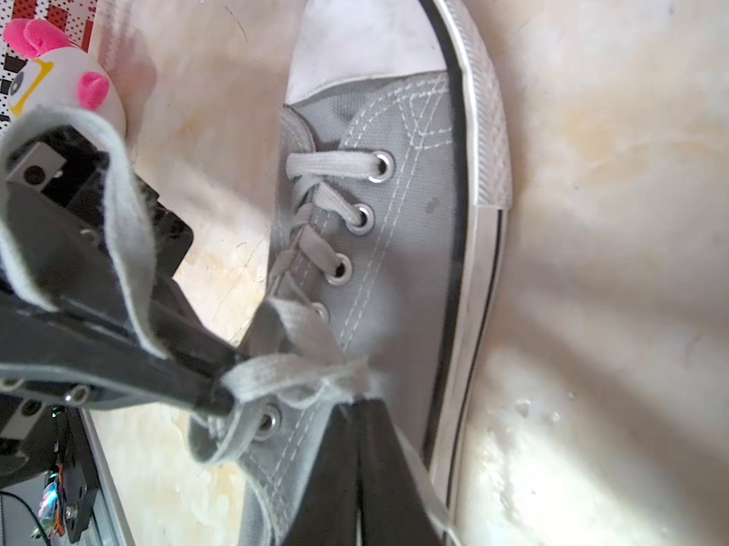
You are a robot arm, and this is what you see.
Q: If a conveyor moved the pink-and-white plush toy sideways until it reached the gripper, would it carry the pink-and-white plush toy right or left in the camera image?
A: right
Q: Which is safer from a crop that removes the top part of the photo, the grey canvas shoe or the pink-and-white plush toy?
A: the grey canvas shoe
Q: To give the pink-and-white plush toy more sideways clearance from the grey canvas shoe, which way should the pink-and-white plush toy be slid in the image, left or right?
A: left
